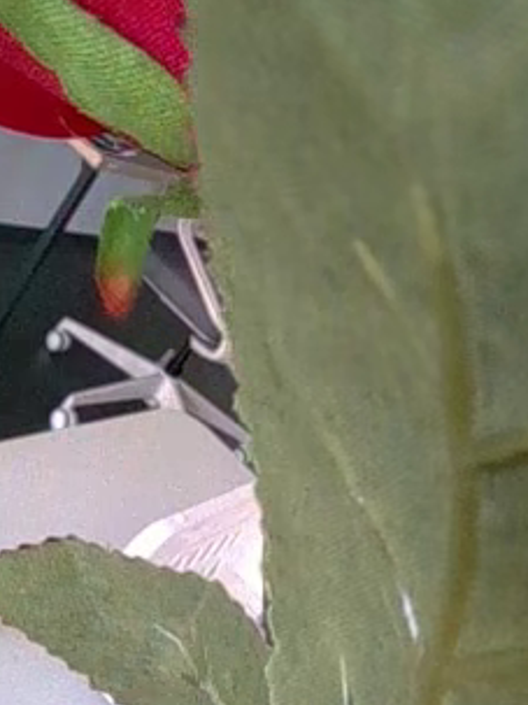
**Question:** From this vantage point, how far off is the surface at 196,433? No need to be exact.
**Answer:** 1.06 metres

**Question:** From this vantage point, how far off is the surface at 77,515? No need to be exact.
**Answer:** 0.80 metres

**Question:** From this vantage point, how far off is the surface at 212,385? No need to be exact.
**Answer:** 3.12 metres

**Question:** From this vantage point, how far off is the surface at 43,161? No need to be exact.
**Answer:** 2.99 metres

